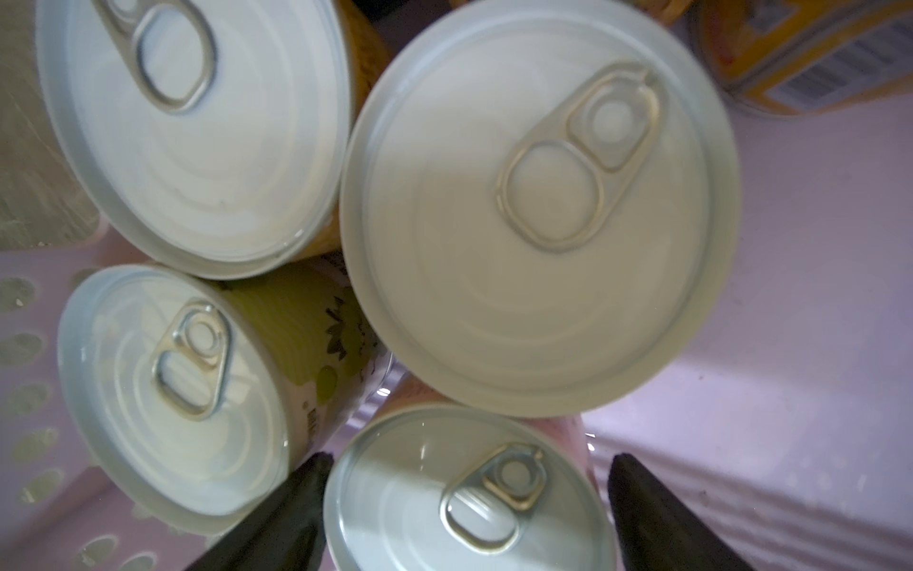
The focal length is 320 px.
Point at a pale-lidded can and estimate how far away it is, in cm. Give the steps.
Location: (458, 486)
Edge pixels: (331, 473), (591, 473)
Span in pixels = 591 - 331 = 260 px
True span ≈ 6.8 cm
Depth = focal length · true span / span in pixels = 320 · 6.8 / 260 = 8.4 cm
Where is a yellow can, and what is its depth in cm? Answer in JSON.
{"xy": [797, 56], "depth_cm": 7.2}
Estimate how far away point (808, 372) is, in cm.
11.7
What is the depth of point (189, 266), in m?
0.08
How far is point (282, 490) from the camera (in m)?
0.08
